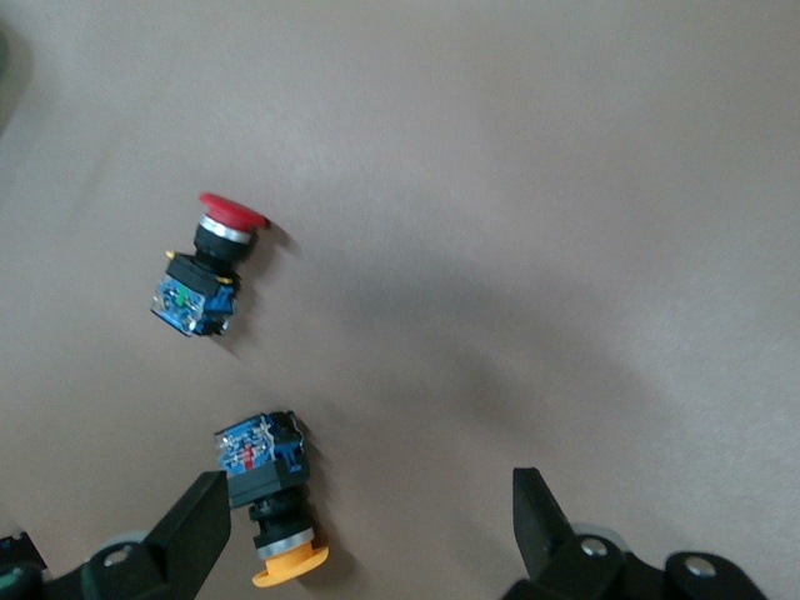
From the hand's current position, the button seen at (270, 500) is to the left.
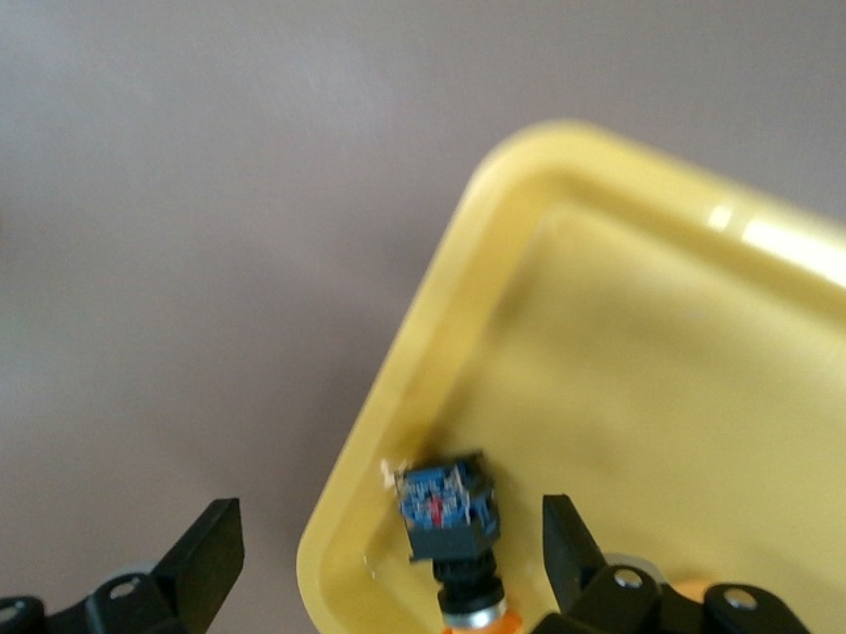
From the hand's current position, the orange button seen at (454, 522) is to the right.
